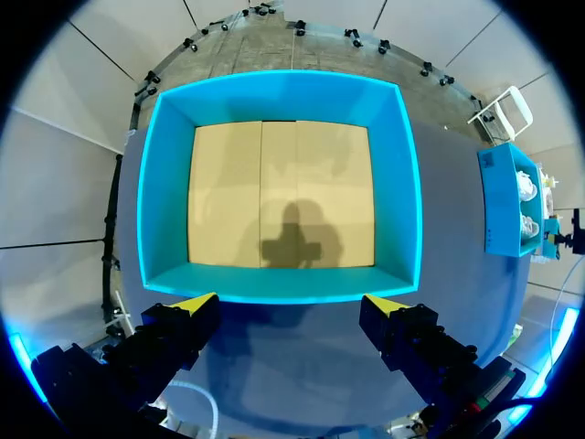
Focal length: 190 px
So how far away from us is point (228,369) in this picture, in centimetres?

34.2 centimetres

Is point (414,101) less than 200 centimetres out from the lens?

Yes

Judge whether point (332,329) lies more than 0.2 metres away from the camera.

Yes

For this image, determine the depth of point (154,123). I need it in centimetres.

20.5 centimetres

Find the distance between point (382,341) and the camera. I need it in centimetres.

7.3 centimetres

